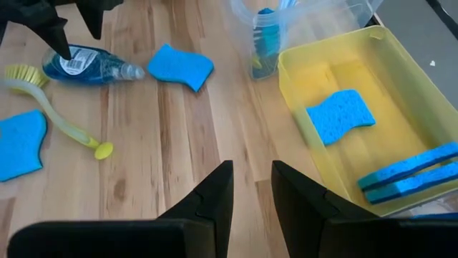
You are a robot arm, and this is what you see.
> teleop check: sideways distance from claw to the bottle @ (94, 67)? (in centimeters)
Should be 24.8 centimeters left.
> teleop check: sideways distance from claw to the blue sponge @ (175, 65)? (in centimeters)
Should be 11.5 centimeters left.
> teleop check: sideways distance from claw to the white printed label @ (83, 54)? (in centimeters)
Should be 27.3 centimeters left.
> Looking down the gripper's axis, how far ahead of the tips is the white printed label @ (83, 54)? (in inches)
The white printed label @ (83, 54): 12.7 inches.
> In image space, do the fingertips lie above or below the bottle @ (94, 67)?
The fingertips appear below the bottle @ (94, 67) in the photo.
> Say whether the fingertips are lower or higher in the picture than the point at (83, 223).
In the picture, the fingertips appear higher than the point at (83, 223).
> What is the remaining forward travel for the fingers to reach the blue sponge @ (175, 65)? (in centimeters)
Still 33.0 centimeters.
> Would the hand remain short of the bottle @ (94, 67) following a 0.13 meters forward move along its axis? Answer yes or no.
Yes.
